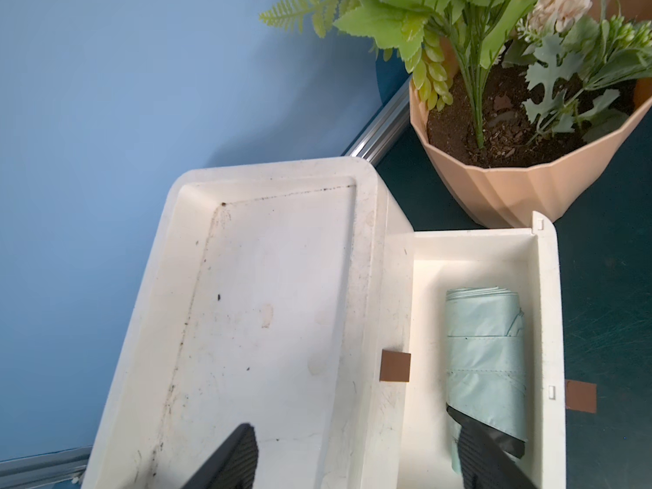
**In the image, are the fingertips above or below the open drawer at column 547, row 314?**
below

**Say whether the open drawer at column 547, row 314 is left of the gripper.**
no

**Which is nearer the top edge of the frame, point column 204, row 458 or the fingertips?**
the fingertips

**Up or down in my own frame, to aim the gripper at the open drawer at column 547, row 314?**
down

